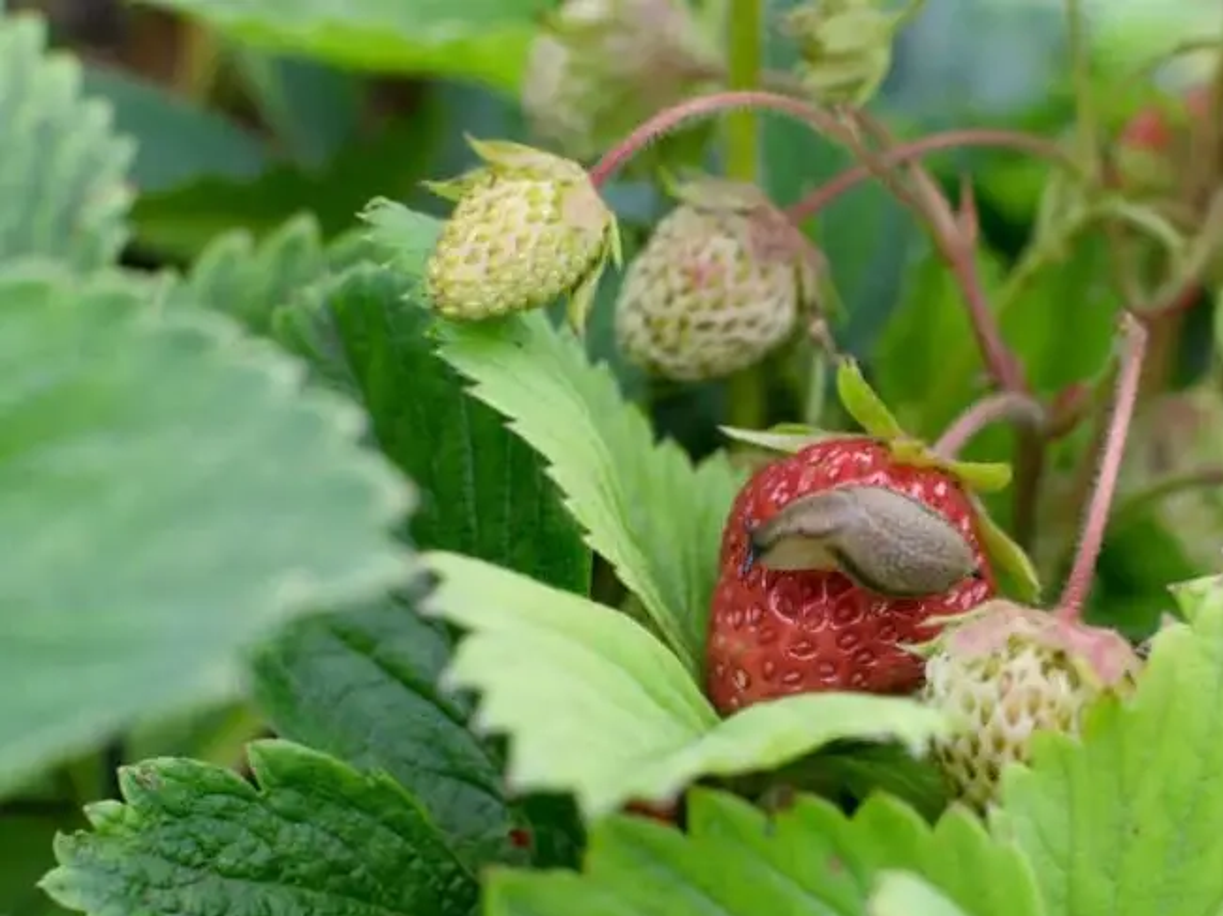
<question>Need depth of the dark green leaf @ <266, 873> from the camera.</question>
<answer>29.5 cm</answer>
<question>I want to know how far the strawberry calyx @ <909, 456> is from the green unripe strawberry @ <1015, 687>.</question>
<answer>3.2 cm</answer>
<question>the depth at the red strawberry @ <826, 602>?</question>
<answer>29.6 cm</answer>
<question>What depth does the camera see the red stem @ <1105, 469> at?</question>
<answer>30.7 cm</answer>
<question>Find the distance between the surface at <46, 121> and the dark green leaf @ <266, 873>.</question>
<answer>11.9 cm</answer>
